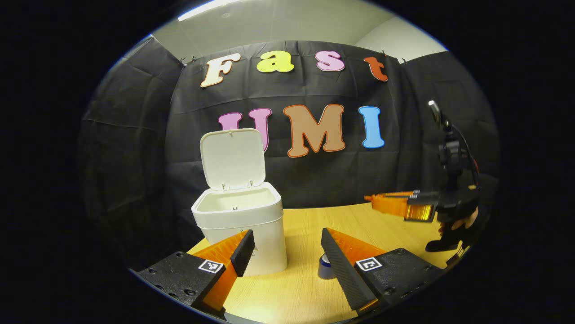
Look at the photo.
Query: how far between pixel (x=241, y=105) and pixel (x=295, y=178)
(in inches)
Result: 22.4 in
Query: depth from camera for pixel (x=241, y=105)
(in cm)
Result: 71.4 cm
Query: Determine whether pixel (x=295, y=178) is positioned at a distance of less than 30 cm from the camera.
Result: Nope
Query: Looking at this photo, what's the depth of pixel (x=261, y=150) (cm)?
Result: 42.6 cm
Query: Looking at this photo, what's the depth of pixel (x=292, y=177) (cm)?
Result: 78.7 cm
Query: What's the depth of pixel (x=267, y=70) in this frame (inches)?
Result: 26.9 in
